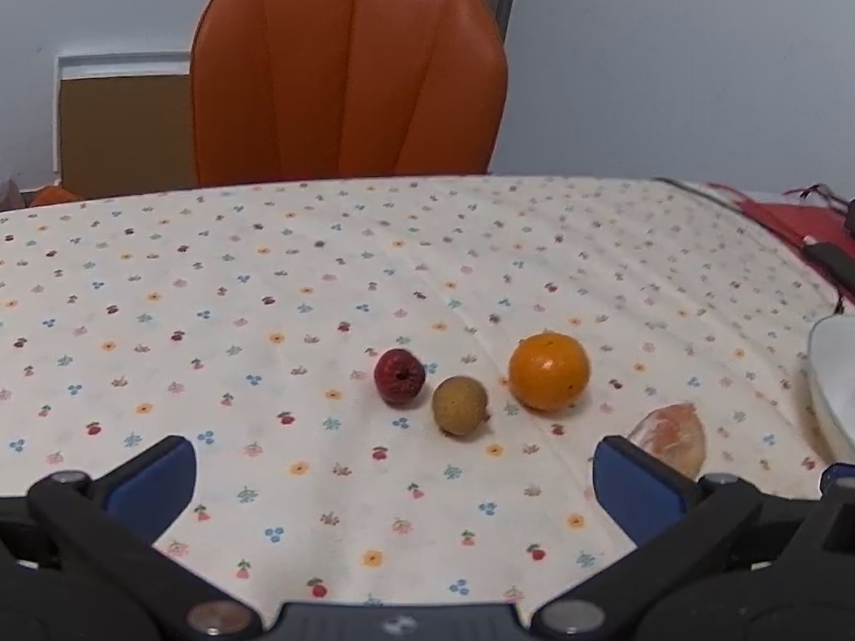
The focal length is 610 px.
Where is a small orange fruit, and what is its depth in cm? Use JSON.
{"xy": [547, 365], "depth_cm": 28.1}
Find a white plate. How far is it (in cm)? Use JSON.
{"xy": [844, 346], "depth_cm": 33.6}
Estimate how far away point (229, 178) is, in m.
0.872
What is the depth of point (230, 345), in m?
0.304
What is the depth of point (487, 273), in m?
0.391
